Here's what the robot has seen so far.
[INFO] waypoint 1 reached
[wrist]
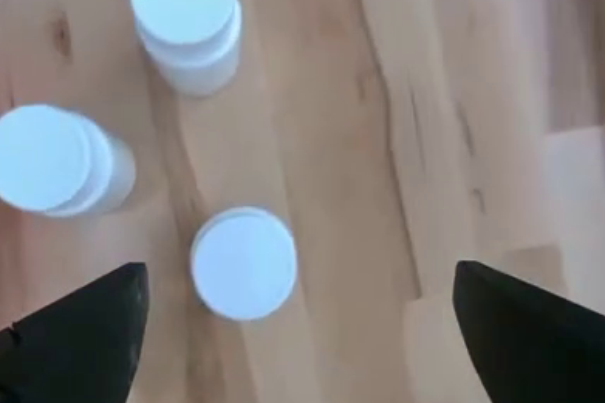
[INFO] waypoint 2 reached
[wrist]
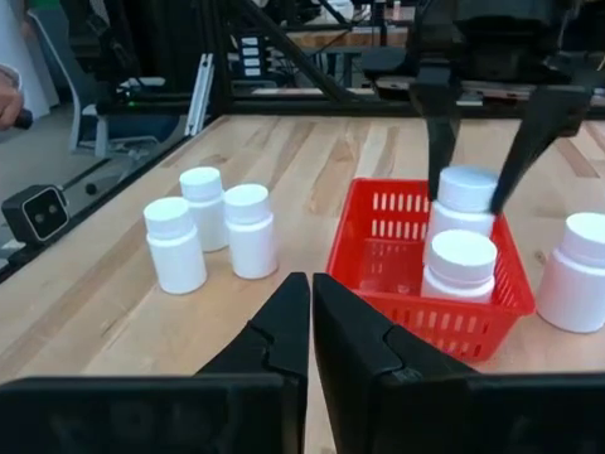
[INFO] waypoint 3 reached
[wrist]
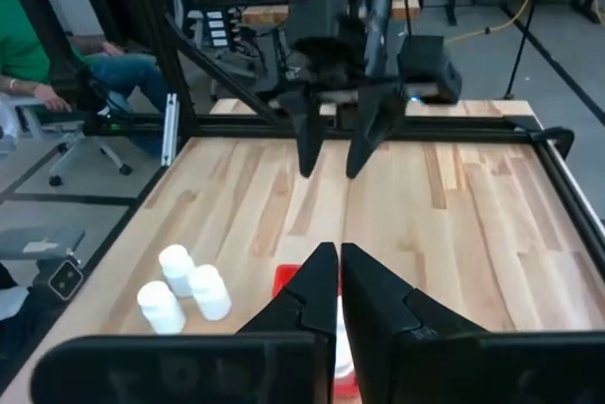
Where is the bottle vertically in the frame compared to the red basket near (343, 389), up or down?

up

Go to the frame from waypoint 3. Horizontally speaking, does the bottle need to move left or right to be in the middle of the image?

right

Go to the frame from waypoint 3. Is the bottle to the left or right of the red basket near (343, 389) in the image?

left

